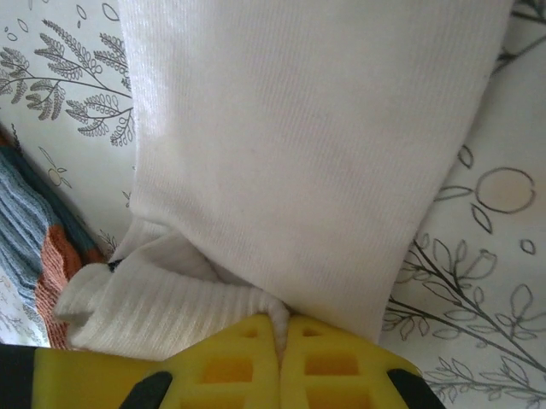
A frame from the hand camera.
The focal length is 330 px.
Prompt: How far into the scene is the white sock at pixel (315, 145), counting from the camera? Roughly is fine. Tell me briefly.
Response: The range from the camera to the white sock at pixel (315, 145) is 3 in.

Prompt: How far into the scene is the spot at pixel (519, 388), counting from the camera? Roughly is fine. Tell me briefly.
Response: The range from the camera to the spot at pixel (519, 388) is 3 in.

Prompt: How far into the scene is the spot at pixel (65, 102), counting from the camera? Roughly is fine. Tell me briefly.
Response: The range from the camera to the spot at pixel (65, 102) is 5 in.

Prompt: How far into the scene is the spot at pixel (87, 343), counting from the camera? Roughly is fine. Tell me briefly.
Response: The range from the camera to the spot at pixel (87, 343) is 3 in.

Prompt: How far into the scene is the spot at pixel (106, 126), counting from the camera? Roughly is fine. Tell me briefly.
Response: The range from the camera to the spot at pixel (106, 126) is 4 in.

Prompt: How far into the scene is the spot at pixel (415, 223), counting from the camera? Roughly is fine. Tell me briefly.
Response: The range from the camera to the spot at pixel (415, 223) is 3 in.

